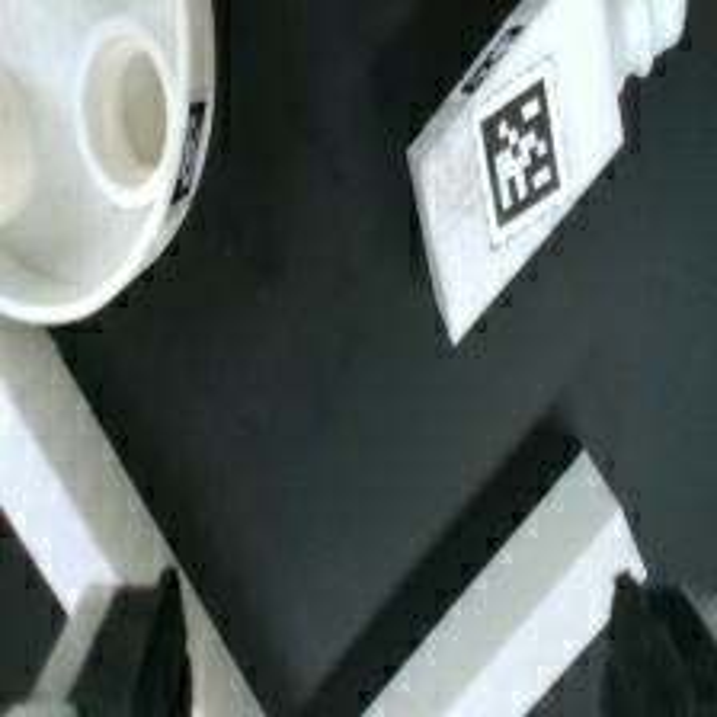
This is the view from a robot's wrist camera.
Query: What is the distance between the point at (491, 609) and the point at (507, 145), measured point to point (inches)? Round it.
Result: ~4in
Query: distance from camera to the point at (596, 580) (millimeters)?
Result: Approximately 188mm.
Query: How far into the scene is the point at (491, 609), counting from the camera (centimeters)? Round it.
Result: It's about 21cm away.
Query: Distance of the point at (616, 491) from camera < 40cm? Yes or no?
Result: Yes
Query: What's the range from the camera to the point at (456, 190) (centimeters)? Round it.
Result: About 16cm from the camera.
